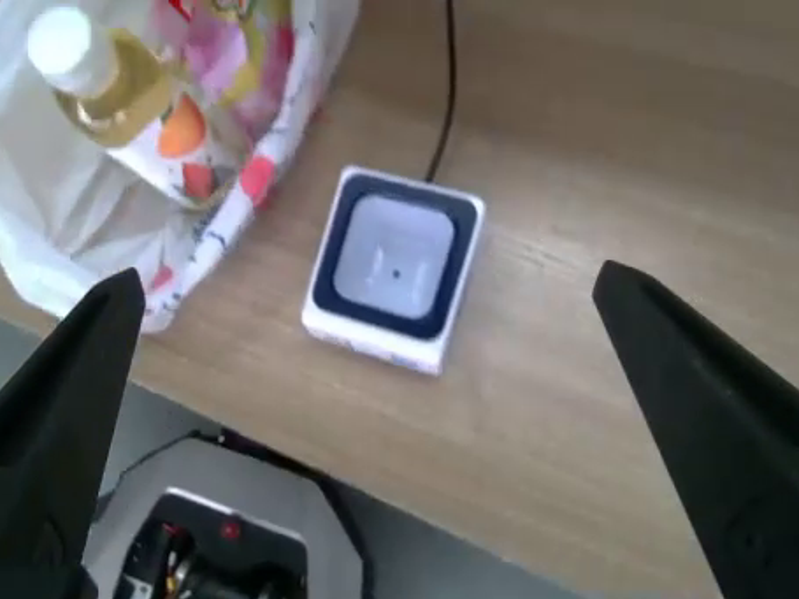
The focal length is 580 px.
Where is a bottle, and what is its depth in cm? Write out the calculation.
Position in the image: (130, 102)
Endpoints: (100, 143), (164, 65)
Size in the image = √((164 − 100)² + (143 − 65)²) = 101 px
Actual size ≈ 5.8 cm
Depth = focal length × actual size ÷ size in the image = 580 × 5.8 ÷ 101 = 33.3 cm
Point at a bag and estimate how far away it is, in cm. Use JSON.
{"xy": [74, 222], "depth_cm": 45.4}
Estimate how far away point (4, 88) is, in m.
0.403
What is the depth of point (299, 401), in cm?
41.8
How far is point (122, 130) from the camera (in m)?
0.322
